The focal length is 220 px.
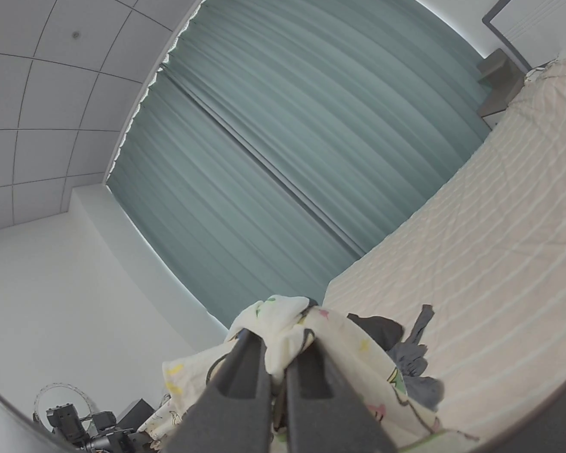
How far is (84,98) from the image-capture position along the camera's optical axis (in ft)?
4.27

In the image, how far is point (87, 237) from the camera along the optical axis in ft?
6.57

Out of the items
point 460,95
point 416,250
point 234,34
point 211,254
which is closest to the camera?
point 416,250

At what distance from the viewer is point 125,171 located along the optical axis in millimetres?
2162

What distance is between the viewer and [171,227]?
2.14m

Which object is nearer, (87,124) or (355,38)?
(355,38)

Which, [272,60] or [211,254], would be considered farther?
[211,254]

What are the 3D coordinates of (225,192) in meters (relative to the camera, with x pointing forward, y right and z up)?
(1.841, -0.490, 0.285)

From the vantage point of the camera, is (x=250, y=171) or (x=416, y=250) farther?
(x=250, y=171)

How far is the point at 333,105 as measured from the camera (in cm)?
140.3

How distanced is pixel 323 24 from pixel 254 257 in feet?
6.44

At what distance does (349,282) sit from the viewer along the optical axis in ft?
4.37

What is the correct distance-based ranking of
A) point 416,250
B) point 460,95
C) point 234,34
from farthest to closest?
point 234,34
point 460,95
point 416,250

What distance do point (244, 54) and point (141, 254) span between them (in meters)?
2.23

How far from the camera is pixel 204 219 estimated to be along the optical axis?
198.7cm

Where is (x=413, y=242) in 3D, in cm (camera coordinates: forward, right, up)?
(102.0, 64.5, -9.1)

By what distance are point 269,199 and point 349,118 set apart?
85.6 cm

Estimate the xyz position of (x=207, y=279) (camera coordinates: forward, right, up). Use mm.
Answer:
(2178, -762, -548)

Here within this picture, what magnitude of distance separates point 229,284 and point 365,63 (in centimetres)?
219.0

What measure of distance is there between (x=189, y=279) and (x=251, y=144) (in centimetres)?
155.8

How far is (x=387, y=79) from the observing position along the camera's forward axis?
1245mm

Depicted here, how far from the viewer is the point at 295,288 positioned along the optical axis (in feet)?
6.28

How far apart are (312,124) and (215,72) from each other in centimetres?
97.5
